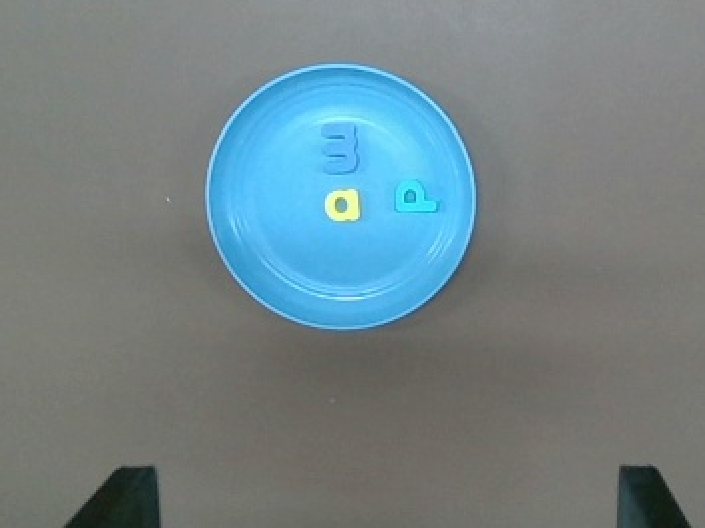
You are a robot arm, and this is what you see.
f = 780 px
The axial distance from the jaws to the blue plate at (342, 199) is 42.4cm.
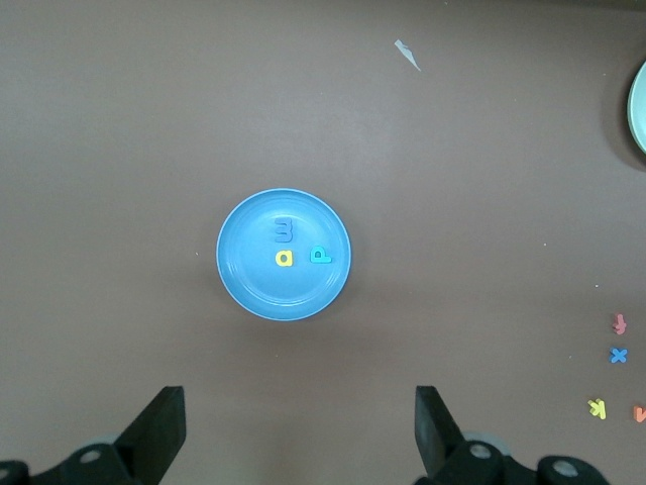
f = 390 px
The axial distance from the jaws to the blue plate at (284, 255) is 43.0cm.
